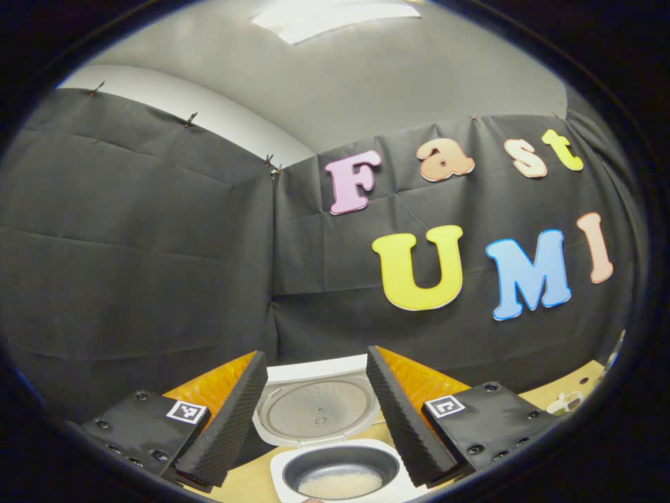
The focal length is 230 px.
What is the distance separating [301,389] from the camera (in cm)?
29.8

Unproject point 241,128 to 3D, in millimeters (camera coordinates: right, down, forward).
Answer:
(-920, -1453, 1832)

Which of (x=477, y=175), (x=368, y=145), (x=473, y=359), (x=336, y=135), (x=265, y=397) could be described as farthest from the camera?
(x=336, y=135)

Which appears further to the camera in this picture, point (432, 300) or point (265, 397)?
point (432, 300)

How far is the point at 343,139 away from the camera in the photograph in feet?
8.649

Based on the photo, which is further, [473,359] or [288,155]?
[288,155]

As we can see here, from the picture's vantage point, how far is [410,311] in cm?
75.8

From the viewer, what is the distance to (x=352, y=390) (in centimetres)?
32.5

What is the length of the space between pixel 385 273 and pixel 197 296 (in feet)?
2.372

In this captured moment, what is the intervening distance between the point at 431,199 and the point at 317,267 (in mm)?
592

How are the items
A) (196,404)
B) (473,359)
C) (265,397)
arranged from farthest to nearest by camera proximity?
(473,359), (265,397), (196,404)

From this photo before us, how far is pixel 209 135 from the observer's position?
0.872 metres

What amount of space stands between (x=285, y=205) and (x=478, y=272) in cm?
103.2

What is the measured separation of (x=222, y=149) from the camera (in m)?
0.951

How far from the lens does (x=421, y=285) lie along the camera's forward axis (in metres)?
0.762

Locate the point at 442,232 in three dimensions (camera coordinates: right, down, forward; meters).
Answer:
(0.403, -0.080, 0.759)

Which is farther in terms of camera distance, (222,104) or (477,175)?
(222,104)

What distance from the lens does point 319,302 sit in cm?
94.0

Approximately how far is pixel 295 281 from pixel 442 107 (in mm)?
2585

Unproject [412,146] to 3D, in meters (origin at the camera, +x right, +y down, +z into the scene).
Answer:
(0.382, -0.564, 0.913)

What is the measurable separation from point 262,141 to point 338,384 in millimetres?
2530

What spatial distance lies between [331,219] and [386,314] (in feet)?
1.757

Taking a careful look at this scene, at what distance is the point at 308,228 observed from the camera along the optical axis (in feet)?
3.548
